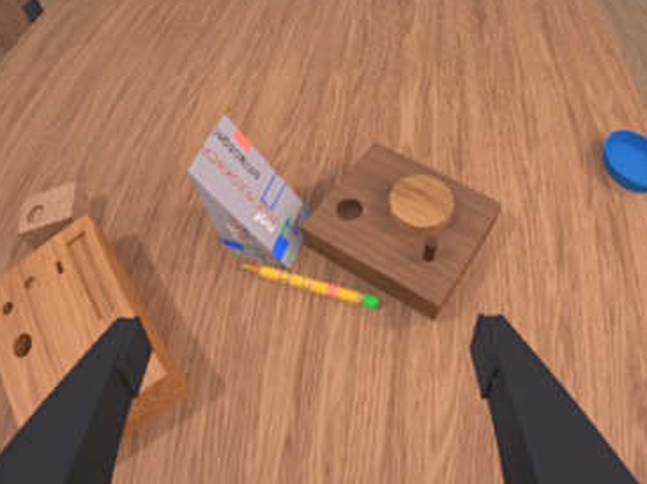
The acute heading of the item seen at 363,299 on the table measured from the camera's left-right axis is 20 degrees.
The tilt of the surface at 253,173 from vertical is 28 degrees.
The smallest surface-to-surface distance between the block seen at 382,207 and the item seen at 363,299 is 0.009 meters.
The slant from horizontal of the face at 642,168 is 0 degrees.
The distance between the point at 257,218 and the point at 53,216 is 0.207 meters.
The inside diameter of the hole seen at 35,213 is 0.022 meters.
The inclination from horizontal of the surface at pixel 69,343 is 0 degrees.
